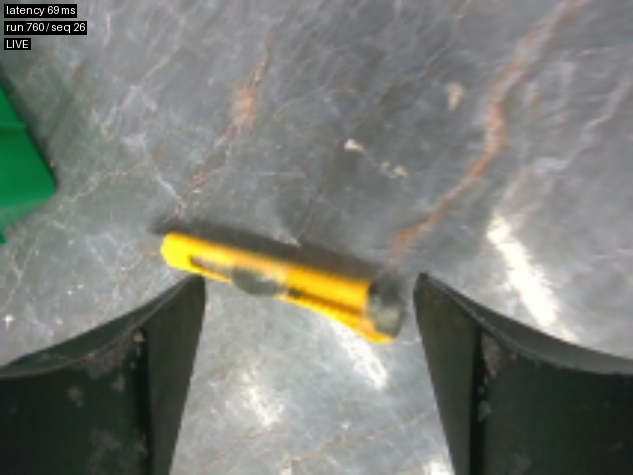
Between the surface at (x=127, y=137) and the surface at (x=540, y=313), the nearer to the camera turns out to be the surface at (x=540, y=313).
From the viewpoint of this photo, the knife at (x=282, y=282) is 0.184 m away.
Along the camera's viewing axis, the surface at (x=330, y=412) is 0.213 m out.
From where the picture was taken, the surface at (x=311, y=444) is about 0.222 m away.
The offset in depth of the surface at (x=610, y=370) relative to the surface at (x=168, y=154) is -0.141 m.
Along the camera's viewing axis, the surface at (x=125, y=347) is 0.087 m out.
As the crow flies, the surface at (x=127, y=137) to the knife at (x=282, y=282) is 0.118 m.
